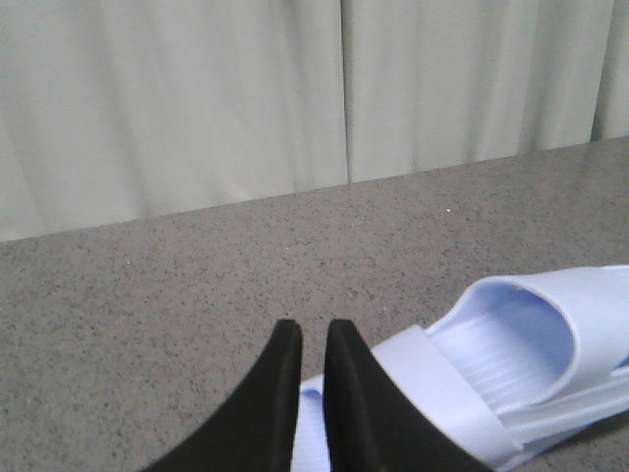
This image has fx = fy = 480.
Q: What's the depth to the point at (62, 449)? Answer in mm. Leave out the unit.
A: 307
Q: Distance of the point at (107, 377) from the lens? Answer in mm. Leave out the unit.
A: 357
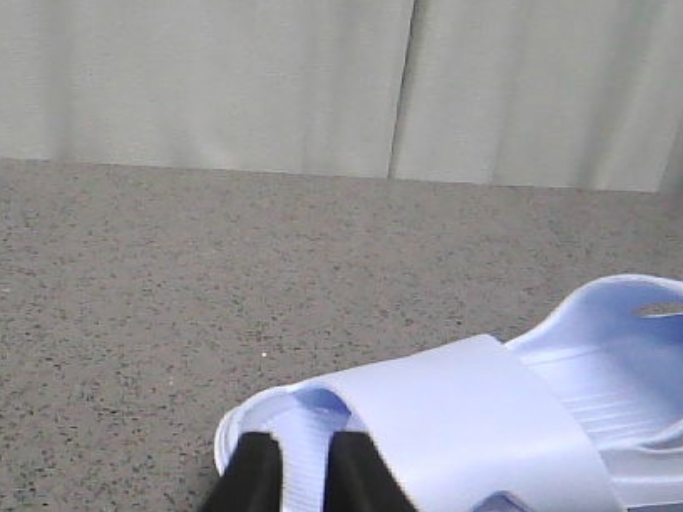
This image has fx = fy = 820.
Q: What's the depth to the point at (235, 420)? Answer in mm. Leave out the unit.
A: 308
Q: Distance of the point at (424, 71) from the lens? Answer in mm. Leave out the unit.
A: 628
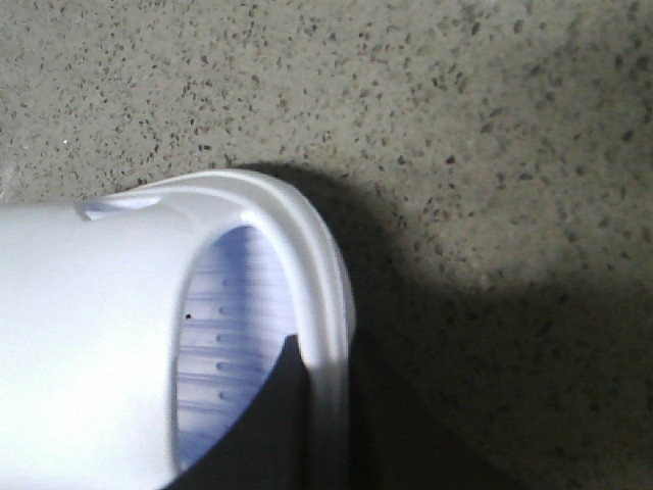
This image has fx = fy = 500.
Q: What's the depth to the point at (339, 195)? Answer in mm. Leave out the unit.
A: 151
Q: Distance of the point at (297, 422) from the lens? Answer in mm. Leave out the unit.
A: 78
